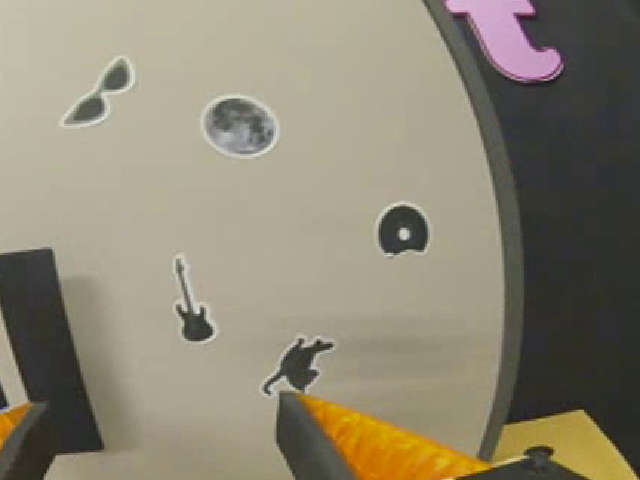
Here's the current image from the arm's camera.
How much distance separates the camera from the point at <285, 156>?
About 254 millimetres
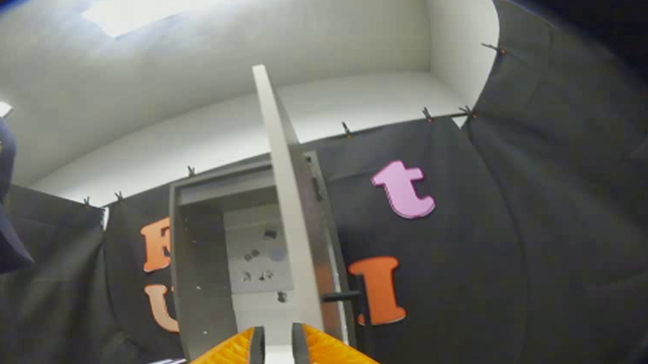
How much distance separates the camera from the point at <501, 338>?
About 635 millimetres
